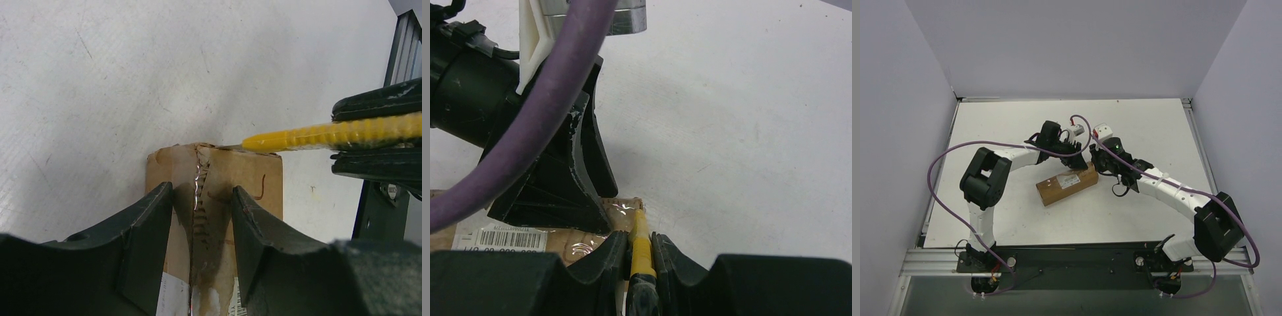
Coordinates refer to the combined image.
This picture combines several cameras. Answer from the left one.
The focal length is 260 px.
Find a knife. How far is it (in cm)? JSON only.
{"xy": [310, 136], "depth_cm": 10.7}
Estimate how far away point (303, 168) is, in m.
0.300
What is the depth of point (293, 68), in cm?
30.2
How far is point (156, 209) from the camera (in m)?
0.107
